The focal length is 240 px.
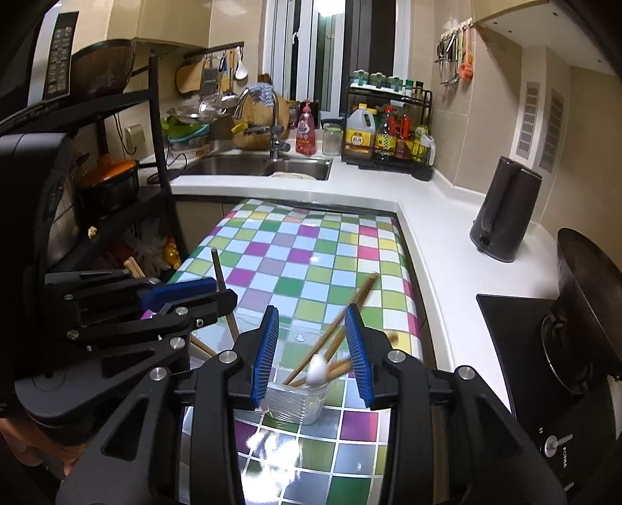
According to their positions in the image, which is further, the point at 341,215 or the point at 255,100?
the point at 255,100

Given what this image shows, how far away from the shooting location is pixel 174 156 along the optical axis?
3.310 feet

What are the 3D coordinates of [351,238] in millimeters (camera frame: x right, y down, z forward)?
(101, -40, 588)

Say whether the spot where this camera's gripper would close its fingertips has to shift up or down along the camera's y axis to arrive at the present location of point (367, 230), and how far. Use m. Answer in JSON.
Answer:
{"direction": "up", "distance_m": 0.102}

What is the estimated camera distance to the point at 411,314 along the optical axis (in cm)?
40.9

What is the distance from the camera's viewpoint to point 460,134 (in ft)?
2.116

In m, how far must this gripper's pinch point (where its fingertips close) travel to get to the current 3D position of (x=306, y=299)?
0.306

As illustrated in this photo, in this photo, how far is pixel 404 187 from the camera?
2.700ft

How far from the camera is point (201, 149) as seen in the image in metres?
1.094

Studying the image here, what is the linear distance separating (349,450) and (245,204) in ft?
2.241

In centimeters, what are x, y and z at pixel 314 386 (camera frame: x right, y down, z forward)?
(0.3, 9.4, 15.3)

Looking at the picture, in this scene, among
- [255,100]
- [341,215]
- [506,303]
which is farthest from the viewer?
[255,100]

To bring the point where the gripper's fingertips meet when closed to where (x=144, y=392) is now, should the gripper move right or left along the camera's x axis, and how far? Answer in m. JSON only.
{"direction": "left", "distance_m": 0.055}

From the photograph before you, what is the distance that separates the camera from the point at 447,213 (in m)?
0.663

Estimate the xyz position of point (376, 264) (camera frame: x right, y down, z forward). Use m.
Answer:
(0.144, 0.022, 0.514)

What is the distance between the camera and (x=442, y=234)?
55.1 centimetres

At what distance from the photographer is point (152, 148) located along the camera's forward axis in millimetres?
972

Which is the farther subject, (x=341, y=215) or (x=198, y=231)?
(x=198, y=231)

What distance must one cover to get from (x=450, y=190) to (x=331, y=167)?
490mm

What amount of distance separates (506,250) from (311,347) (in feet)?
1.715

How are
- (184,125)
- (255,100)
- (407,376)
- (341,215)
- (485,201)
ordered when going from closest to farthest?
1. (407,376)
2. (485,201)
3. (341,215)
4. (255,100)
5. (184,125)

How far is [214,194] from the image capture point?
0.765m

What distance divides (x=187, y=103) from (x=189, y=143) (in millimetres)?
334

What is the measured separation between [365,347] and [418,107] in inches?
48.58

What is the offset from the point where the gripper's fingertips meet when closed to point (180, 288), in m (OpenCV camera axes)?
(-0.090, -0.013, 0.016)

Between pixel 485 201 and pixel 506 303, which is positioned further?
pixel 485 201

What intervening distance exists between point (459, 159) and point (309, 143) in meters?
0.709
